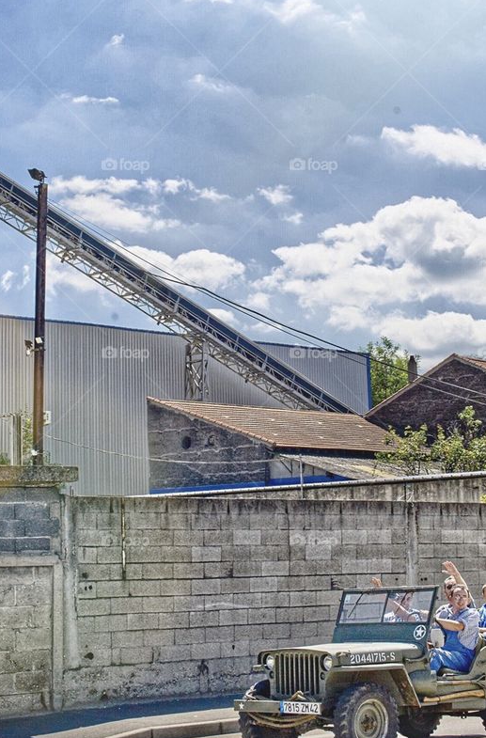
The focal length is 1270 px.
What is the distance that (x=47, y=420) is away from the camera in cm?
2562

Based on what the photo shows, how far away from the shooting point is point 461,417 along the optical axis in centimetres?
4851

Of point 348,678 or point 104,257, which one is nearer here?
point 348,678

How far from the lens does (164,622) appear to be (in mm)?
16662

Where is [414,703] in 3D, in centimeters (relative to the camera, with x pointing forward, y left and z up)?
(1190, -158, -309)

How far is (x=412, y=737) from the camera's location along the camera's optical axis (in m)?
12.6

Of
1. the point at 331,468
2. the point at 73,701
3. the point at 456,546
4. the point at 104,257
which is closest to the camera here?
the point at 73,701

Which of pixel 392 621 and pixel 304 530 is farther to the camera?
pixel 304 530

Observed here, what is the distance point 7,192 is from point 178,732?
3203cm

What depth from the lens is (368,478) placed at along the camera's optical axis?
38.8m

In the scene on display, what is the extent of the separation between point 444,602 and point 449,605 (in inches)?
155

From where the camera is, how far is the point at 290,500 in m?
18.3

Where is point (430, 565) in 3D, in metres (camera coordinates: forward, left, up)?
(19.97, -2.92, -3.06)

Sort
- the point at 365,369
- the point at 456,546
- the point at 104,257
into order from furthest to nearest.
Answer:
the point at 365,369, the point at 104,257, the point at 456,546

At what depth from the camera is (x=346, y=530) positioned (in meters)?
18.8

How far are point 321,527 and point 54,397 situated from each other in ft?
109

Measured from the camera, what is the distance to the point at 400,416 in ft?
169

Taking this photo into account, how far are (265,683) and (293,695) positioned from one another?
0.54 meters

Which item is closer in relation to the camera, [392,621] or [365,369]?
[392,621]

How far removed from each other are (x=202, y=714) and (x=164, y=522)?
2.61 metres

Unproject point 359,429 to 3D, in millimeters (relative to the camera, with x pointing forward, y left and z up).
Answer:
(48840, -4480, -2306)

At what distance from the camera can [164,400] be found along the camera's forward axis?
46.5m

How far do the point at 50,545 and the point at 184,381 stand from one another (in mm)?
38746
